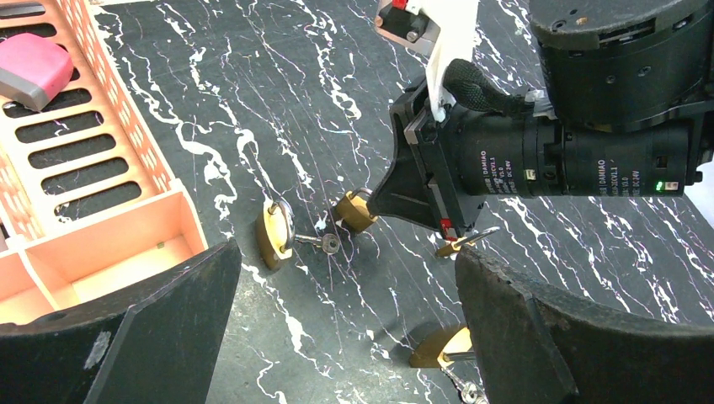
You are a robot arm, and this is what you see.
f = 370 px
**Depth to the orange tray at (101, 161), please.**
0.288 metres

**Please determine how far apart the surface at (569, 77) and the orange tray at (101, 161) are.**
0.320 metres

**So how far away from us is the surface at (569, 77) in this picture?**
0.138 metres

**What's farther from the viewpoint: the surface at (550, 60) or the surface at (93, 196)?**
the surface at (93, 196)

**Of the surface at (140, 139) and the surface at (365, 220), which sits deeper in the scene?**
the surface at (365, 220)

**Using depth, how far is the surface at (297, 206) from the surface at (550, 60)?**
0.248 metres

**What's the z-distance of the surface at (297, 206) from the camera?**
0.344 metres

